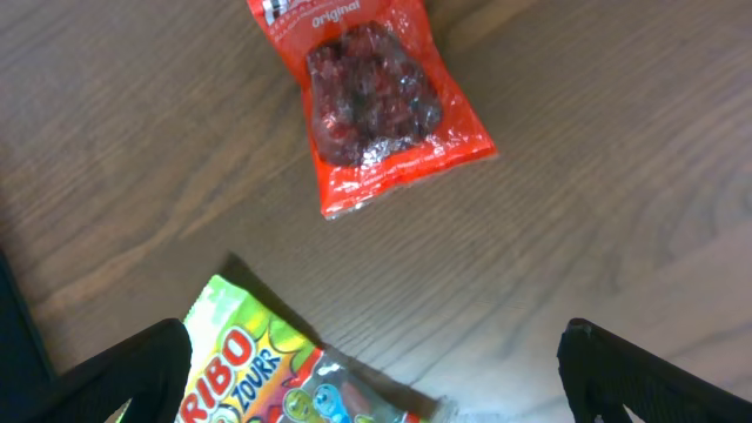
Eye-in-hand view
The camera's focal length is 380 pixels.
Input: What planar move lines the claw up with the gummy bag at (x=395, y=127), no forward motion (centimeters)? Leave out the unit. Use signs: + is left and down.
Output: [-1.2, -2.2]
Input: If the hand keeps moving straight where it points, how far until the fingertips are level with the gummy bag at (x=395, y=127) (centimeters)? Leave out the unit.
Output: 15.1
